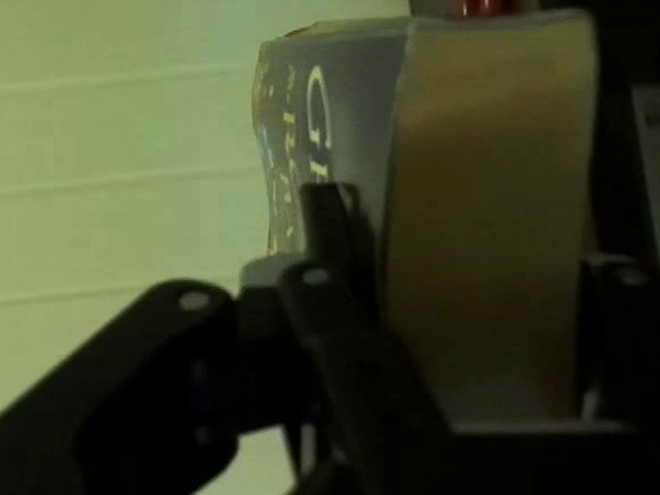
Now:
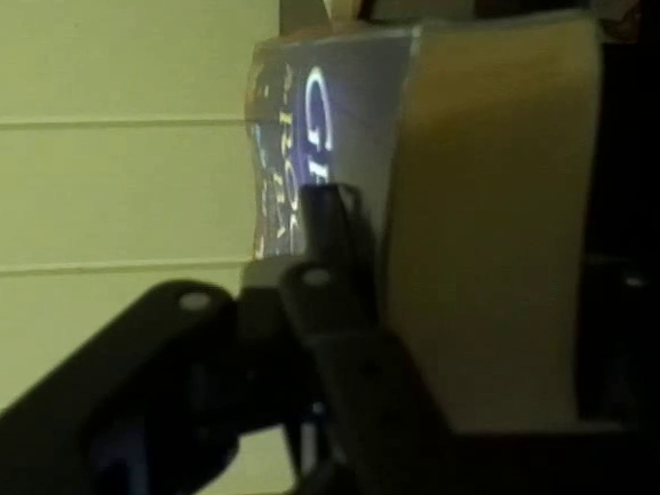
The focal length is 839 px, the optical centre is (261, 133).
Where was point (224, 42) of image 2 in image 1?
hidden
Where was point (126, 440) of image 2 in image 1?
on the gripper
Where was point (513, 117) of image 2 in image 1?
moved
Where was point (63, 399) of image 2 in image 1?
on the gripper
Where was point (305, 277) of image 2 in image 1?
on the gripper
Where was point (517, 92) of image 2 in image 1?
moved
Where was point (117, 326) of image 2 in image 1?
on the gripper
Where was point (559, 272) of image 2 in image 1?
on the gripper
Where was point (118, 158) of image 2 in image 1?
out of view
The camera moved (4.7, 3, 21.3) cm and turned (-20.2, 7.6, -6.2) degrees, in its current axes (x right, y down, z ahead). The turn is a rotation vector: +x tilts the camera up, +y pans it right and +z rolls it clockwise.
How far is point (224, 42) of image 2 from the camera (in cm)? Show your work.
In image 1: hidden, so can't triangulate
Depth by eye ≈ 43.7 cm
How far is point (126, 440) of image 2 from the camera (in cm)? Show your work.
In image 1: it moves with the camera, so can't triangulate
Depth by eye ≈ 9.6 cm
